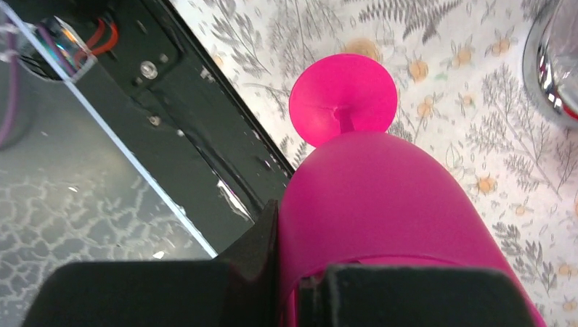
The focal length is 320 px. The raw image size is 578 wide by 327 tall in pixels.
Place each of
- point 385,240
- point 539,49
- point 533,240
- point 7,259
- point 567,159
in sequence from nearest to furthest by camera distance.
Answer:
point 385,240, point 539,49, point 567,159, point 533,240, point 7,259

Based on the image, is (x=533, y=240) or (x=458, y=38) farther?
(x=533, y=240)

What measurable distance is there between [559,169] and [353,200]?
339 mm

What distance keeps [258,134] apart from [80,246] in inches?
9.76

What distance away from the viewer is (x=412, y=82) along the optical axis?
30.4 centimetres

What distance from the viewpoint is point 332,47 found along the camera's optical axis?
0.30 metres

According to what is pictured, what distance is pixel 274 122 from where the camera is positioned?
12.59 inches

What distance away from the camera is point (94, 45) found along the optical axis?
304 millimetres

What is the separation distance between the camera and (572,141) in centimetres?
30.8

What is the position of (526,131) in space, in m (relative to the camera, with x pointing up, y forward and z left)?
(0.032, 0.308, -0.235)

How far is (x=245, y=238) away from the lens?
0.10m

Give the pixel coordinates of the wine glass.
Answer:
(385, 202)

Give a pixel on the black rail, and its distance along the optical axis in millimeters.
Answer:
[197,121], 323 millimeters

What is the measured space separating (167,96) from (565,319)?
1.652 ft

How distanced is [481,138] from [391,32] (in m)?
0.14

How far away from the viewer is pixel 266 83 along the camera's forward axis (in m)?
0.31

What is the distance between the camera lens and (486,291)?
0.103 feet

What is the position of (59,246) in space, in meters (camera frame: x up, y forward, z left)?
(-0.097, 0.361, 0.268)

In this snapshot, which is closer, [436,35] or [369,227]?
[369,227]
